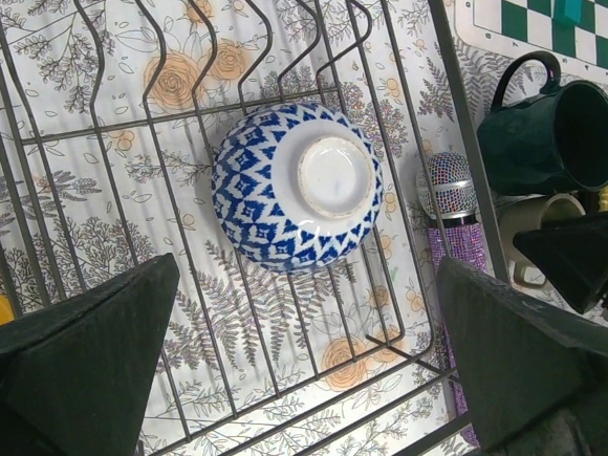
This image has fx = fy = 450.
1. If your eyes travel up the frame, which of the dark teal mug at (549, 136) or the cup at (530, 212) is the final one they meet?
The dark teal mug.
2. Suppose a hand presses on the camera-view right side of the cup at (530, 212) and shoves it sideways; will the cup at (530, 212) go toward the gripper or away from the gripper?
Toward the gripper.
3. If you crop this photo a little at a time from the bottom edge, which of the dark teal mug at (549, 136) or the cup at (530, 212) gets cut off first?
The cup.
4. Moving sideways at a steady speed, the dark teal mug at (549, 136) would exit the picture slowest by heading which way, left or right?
Left.
